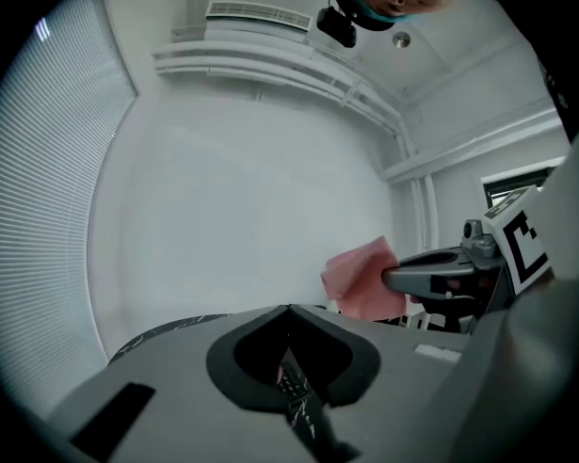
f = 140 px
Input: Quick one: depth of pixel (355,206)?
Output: 140cm
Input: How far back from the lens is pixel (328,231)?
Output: 127cm
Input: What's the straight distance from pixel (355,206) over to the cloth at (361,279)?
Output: 142cm
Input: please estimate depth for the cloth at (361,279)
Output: 16cm
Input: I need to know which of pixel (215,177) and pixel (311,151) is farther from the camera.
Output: pixel (311,151)
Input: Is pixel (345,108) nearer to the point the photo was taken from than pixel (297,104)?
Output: no
